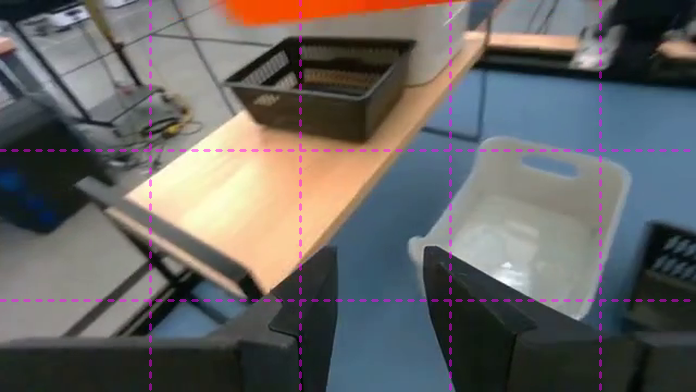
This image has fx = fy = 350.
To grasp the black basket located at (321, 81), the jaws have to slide left.
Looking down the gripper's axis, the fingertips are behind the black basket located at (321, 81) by 13 inches.
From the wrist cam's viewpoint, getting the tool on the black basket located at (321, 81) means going up.
